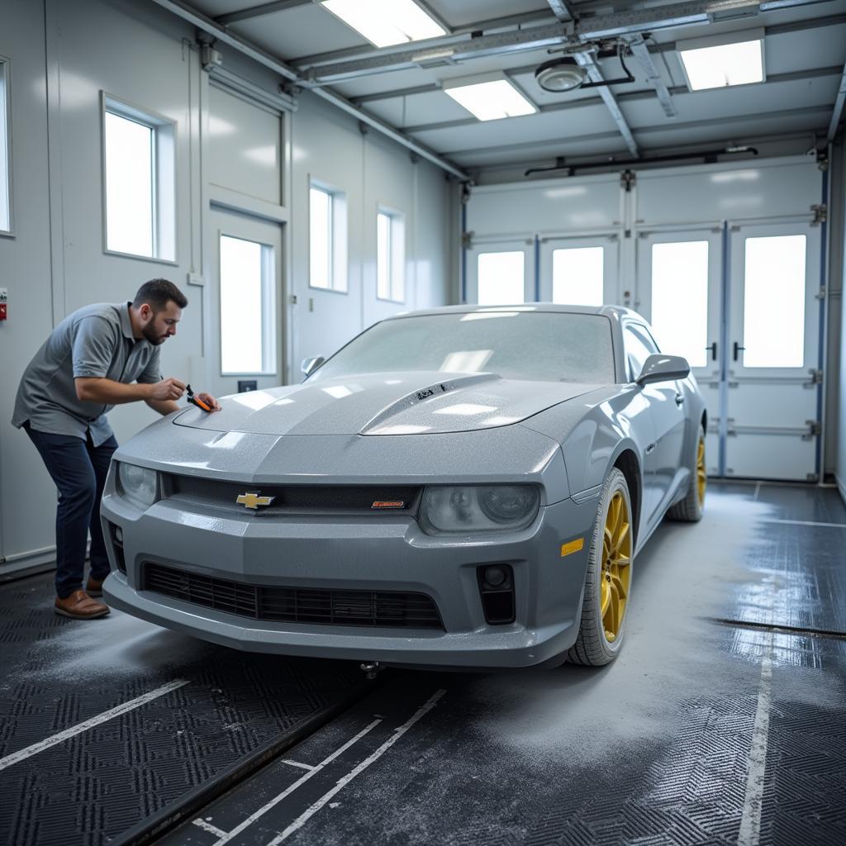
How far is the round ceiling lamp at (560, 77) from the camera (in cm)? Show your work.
Edge pixels: (534, 74), (586, 74)
Real size ~ 38.6 cm
Size in pixels = 586 - 534 = 52 px
Focal length ~ 780 px
Depth = focal length * real size / size in pixels = 780 * 38.6 / 52 = 579.0 cm
